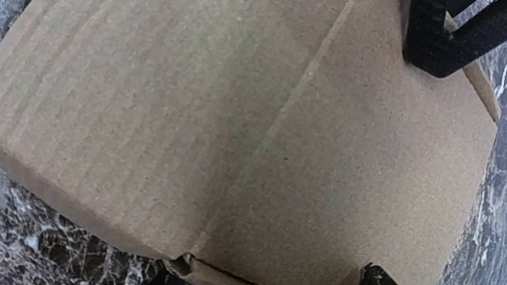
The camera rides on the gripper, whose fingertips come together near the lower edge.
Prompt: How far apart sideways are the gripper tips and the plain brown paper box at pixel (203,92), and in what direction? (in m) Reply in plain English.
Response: Centering the tool tip on the plain brown paper box at pixel (203,92) calls for a sideways translation of 0.015 metres left.

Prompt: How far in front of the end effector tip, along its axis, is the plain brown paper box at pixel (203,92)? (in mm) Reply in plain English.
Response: The forward distance from the fingertips along the gripper's axis to the plain brown paper box at pixel (203,92) is 6 millimetres.

